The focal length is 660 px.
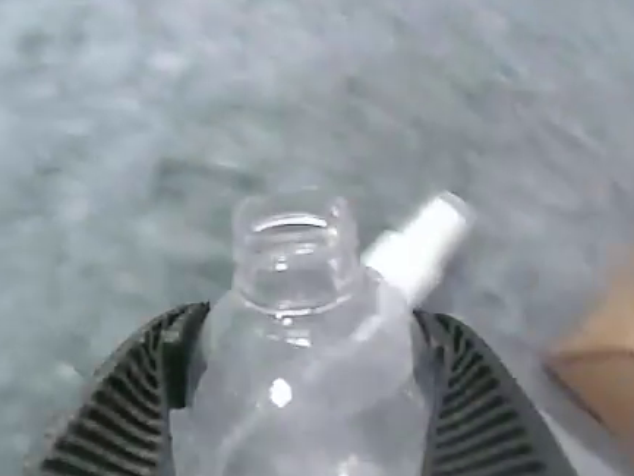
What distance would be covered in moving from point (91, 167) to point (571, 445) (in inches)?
7.87

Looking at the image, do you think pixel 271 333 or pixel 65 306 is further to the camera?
pixel 65 306

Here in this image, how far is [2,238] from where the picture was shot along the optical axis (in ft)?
0.770

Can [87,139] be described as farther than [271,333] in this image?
Yes

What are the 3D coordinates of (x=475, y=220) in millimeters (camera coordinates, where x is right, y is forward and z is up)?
(61, 251, 7)

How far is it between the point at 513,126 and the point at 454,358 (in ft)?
0.568

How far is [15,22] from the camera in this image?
25.6cm

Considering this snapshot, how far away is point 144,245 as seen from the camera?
23.8cm

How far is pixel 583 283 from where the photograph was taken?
9.82 inches

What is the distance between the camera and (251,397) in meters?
0.126

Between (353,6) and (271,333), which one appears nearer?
(271,333)

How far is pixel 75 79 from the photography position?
0.252 metres

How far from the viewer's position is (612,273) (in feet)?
0.825

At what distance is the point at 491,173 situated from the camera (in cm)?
25.7

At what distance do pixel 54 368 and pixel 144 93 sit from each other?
0.342 feet

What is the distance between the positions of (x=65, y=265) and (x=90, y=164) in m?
0.038

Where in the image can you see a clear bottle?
(297, 425)

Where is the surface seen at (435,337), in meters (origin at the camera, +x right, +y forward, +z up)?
(0.021, 0.119, -0.018)
